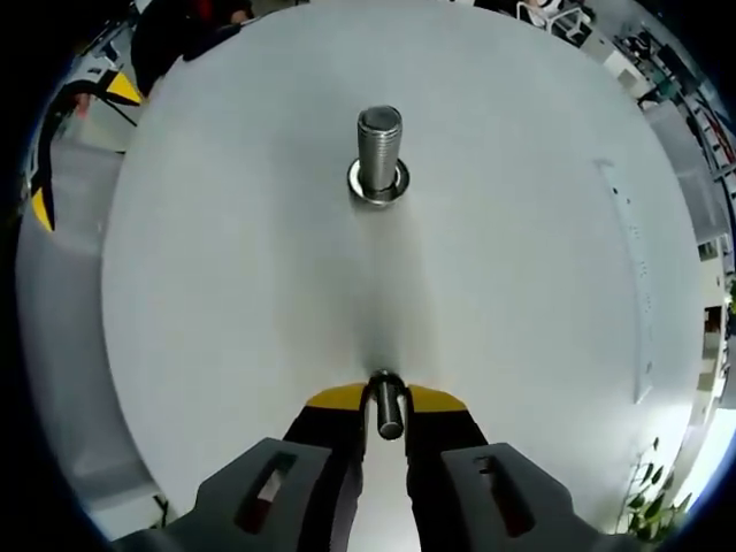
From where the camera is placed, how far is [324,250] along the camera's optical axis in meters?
0.142

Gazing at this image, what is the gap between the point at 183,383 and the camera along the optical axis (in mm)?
129

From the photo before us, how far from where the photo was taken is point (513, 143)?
0.156 m

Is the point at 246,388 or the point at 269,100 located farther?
the point at 269,100

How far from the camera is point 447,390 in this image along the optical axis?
0.440 feet

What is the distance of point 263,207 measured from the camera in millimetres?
144

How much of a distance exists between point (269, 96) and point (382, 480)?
1.050ft

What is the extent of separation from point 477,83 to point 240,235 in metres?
0.252

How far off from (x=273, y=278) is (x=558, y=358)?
8.08 inches

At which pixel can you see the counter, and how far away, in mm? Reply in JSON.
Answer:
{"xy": [231, 288], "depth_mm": 138}

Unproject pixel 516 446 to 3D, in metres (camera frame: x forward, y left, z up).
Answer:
(0.129, -0.105, -0.123)

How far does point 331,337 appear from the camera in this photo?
0.136 meters

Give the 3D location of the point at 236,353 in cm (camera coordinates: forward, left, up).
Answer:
(13.3, 9.0, -4.6)

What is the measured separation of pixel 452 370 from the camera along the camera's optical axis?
0.445ft

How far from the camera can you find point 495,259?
144mm

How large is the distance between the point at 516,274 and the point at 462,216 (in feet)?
0.173

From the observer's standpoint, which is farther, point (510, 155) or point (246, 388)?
point (510, 155)
